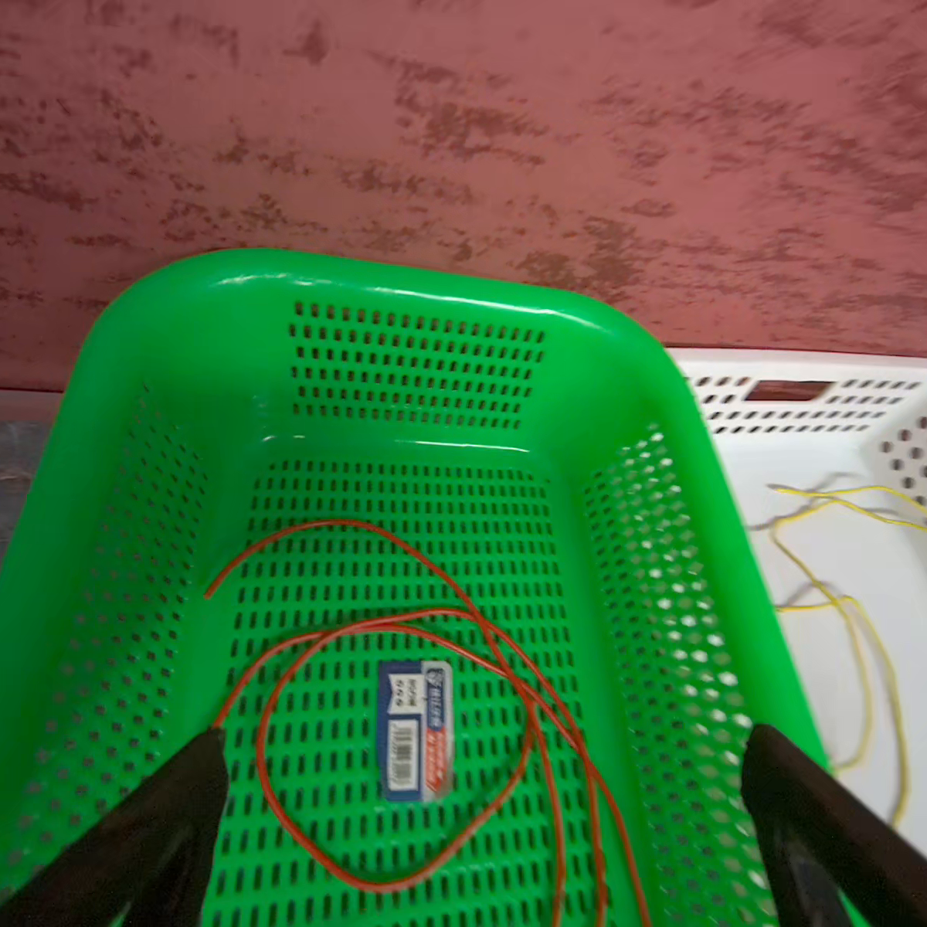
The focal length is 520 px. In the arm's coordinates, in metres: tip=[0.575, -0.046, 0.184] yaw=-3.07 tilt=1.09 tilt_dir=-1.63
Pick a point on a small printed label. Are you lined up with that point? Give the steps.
Small printed label: pixel (415, 729)
Going straight down, the gripper lands at: (393, 807)
Offset right in the image ≈ 0.008 m
Offset up in the image ≈ 0.028 m
Image right, in the arm's axes = (cos(yaw), sin(yaw)) = (cos(-3.07), sin(-3.07)) = (-0.997, -0.072)
Image up, in the arm's axes = (-sin(yaw), cos(yaw)) = (0.072, -0.997)
Move = offset right × image right + offset up × image up = 0.008 × (-0.997, -0.072) + 0.028 × (0.072, -0.997) = (-0.006, -0.028) m
Goal = tip + move = (0.575, -0.046) + (-0.006, -0.028) = (0.569, -0.074) m
Distance to move = √((-0.006)² + (-0.028)²) = 0.029 m
Lined up (within 0.02 m)? 0.029 ≥ 0.02, so no
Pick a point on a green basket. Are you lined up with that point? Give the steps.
Green basket: pixel (391, 278)
Going straight down, the gripper lands at: (393, 807)
Offset right in the image ≈ -0.031 m
Offset up in the image ≈ 0.198 m
Image right, in the arm's axes = (cos(yaw), sin(yaw)) = (cos(-3.07), sin(-3.07)) = (-0.997, -0.072)
Image up, in the arm's axes = (-sin(yaw), cos(yaw)) = (0.072, -0.997)
Move = offset right × image right + offset up × image up = -0.031 × (-0.997, -0.072) + 0.198 × (0.072, -0.997) = (0.045, -0.195) m
Goal = tip + move = (0.575, -0.046) + (0.045, -0.195) = (0.620, -0.241) m
Distance to move = √(0.045² + (-0.195)²) = 0.200 m
Lined up (within 0.02 m)? 0.200 ≥ 0.02, so no
